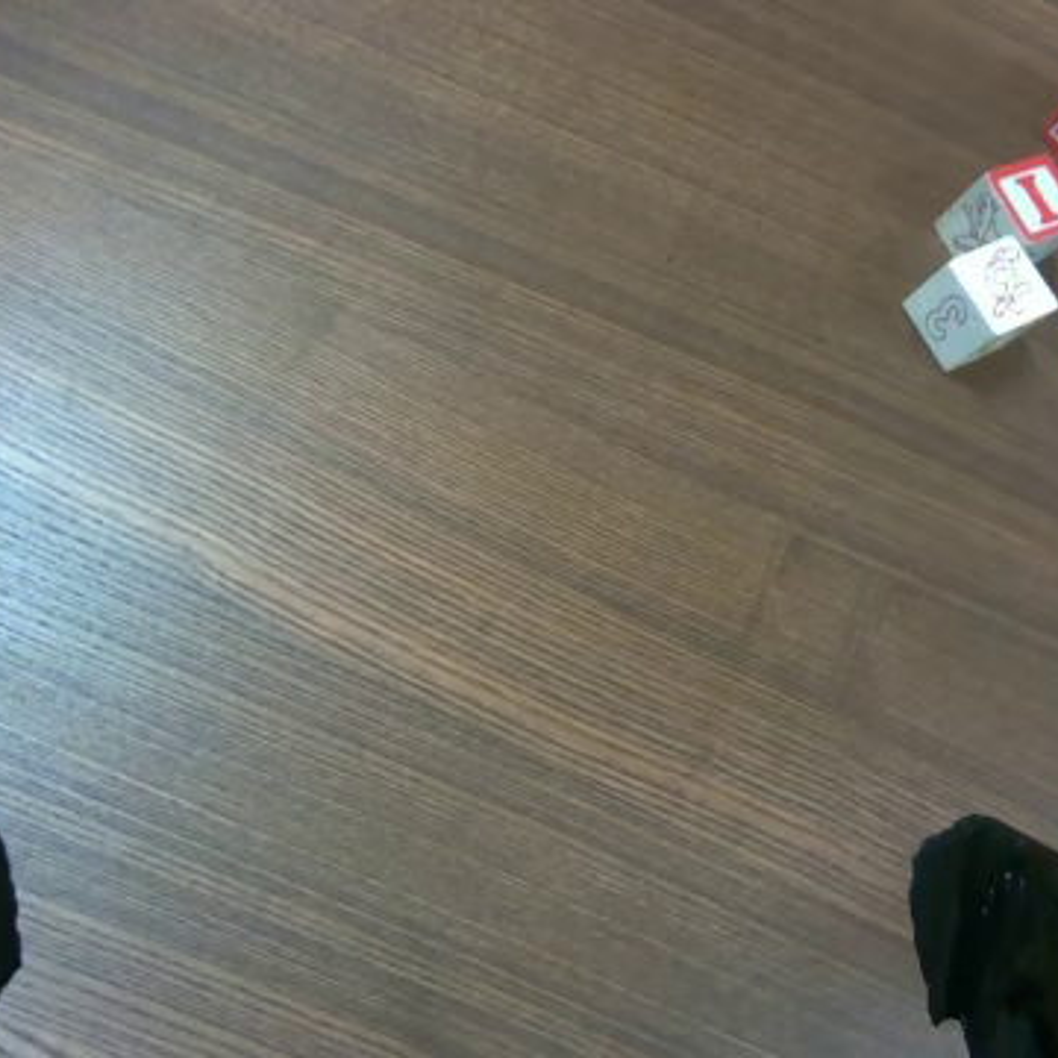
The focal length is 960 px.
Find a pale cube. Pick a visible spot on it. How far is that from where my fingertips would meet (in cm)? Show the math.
Where the fingertips would meet: pixel (472, 870), depth ≈ 9.5 cm
Pale cube: pixel (985, 298), depth ≈ 31.3 cm
Ahead = object depth − fingertip depth = 31.3 − 9.5 = 21.8 cm
Right of the fingertips ≈ 16.7 cm
Down from the fingertips ≈ -11.1 cm
Total distance = √(ahead² + right² + down²) = √(21.8² + 16.7² + (-11.1)²) = 29.6 cm
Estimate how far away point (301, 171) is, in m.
0.318
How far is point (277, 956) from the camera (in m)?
0.248
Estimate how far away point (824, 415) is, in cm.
32.3
